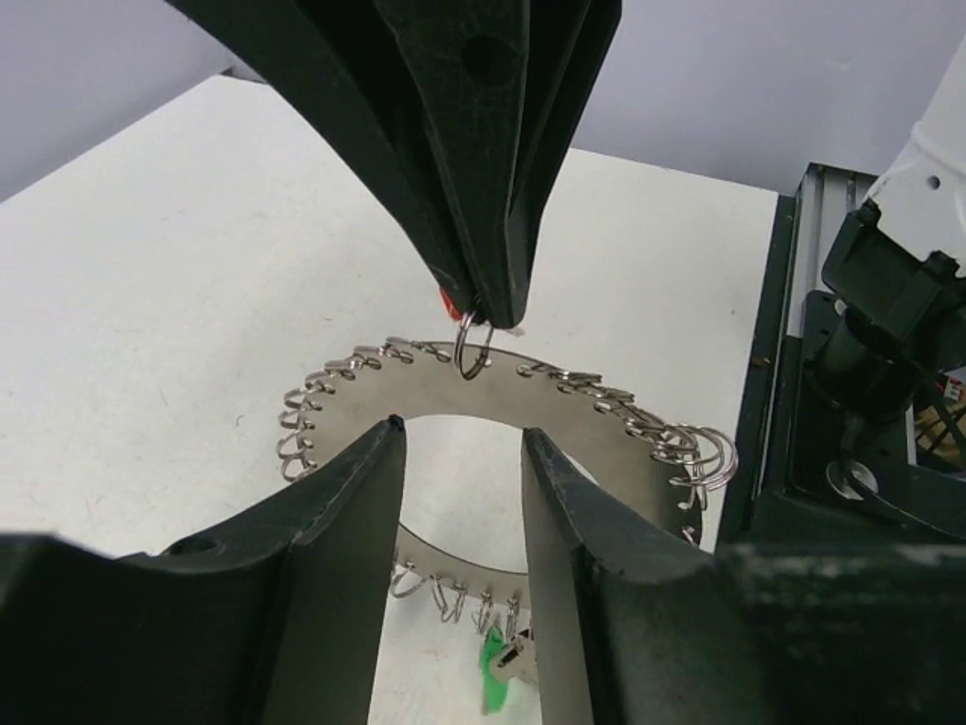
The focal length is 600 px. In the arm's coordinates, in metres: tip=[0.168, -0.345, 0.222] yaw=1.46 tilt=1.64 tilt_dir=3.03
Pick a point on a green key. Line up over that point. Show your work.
Green key: pixel (495, 692)
Going straight down, the gripper lands at: (459, 437)
Error right in the image ≈ 0.013 m
Error up in the image ≈ -0.005 m
Image right, in the arm's axes = (cos(yaw), sin(yaw)) = (cos(1.46), sin(1.46)) = (0.111, 0.994)
Image up, in the arm's axes = (-sin(yaw), cos(yaw)) = (-0.994, 0.111)
Move = error right · image right + error up · image up = 0.013 · (0.111, 0.994) + (-0.005) · (-0.994, 0.111) = (0.006, 0.012) m
New position = tip + move = (0.168, -0.345) + (0.006, 0.012) = (0.174, -0.333) m
Distance to move = √(0.006² + 0.012²) = 0.013 m
Lined up to begin with (within 0.02 m)? 0.013 < 0.02, so yes
